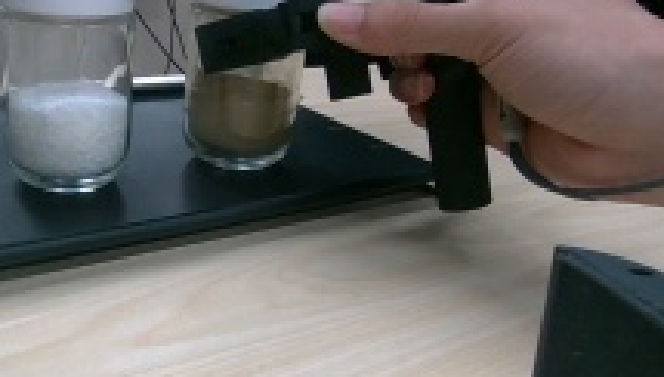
Camera distance of point (504, 4)?

24.7 cm

Camera distance of the brown-powder jar near (242, 112)?

33.4 cm

Camera distance of point (54, 152)?

27.9 cm

Camera distance of point (279, 211)?

31.4 cm

Camera distance of point (575, 159)?

26.5 cm

Camera distance of point (347, 301)?

26.6 cm

